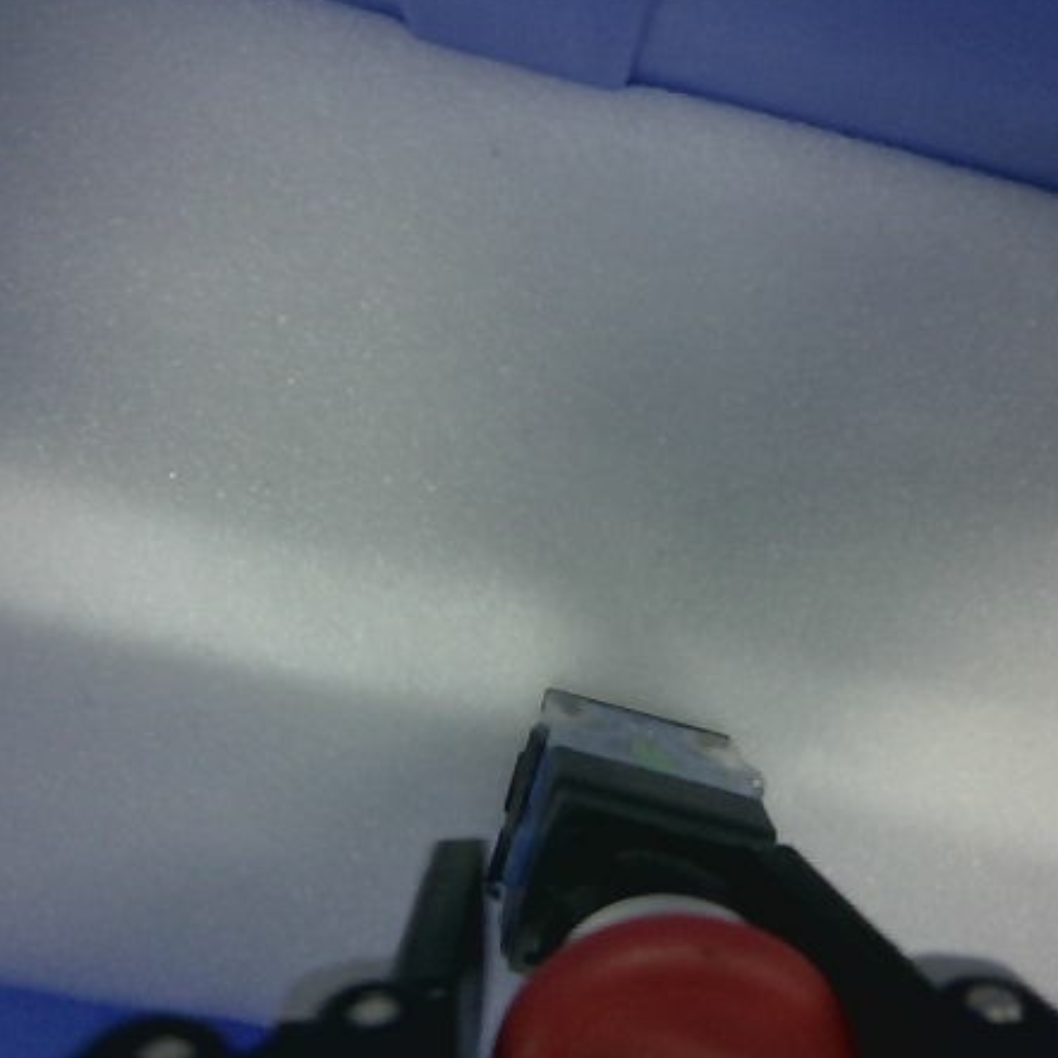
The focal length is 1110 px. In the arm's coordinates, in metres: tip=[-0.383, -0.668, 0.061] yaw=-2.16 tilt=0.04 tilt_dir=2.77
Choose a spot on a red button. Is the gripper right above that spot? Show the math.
Red button: at (654, 994)
Where the gripper would land: (606, 811)
Offset right in the picture ≈ 0.001 m
Offset up in the picture ≈ 0.014 m, ignoring height (the point only appears below the landing spot because of the viewpoint)
Picture right, in the arm's axes = (cos(yaw), sin(yaw)) = (cos(-2.16), sin(-2.16)) = (-0.556, -0.831)
Picture up, in the arm's axes = (-sin(yaw), cos(yaw)) = (0.831, -0.556)
Move = offset right * picture right + offset up * picture up = 0.001 * (-0.556, -0.831) + 0.014 * (0.831, -0.556) = (0.011, -0.009) m
Goal = tip + move = (-0.383, -0.668) + (0.011, -0.009) = (-0.372, -0.677) m
Length of the move = sqrt(0.011^2 + (-0.009)^2) = 0.014 m
Lined up (within 0.02 m)? 0.014 < 0.02, so yes
